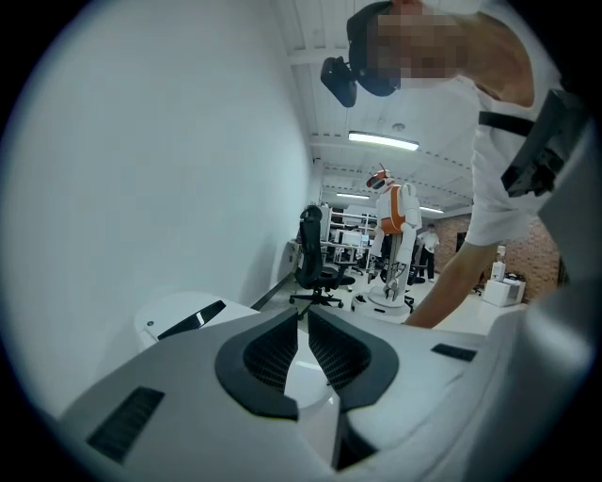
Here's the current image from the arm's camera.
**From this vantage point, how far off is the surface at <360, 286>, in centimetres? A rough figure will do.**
236

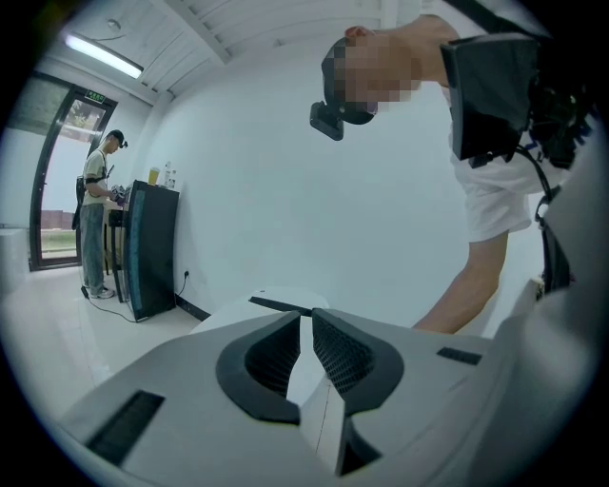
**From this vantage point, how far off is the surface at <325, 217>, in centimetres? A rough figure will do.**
70

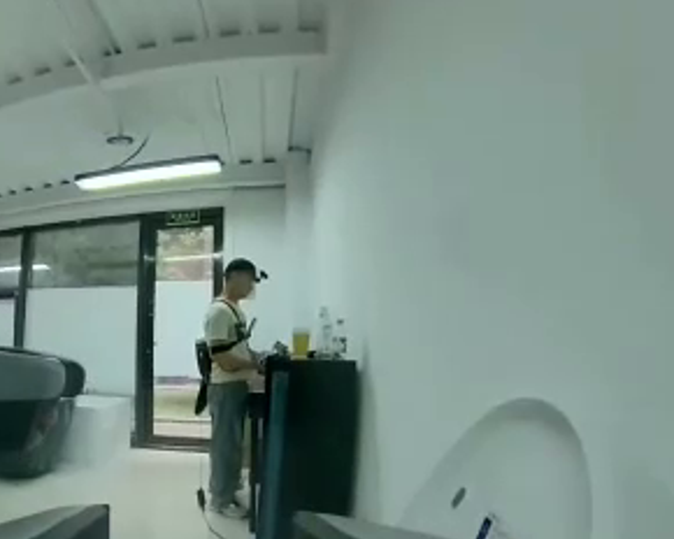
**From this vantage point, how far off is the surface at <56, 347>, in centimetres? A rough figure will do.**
295

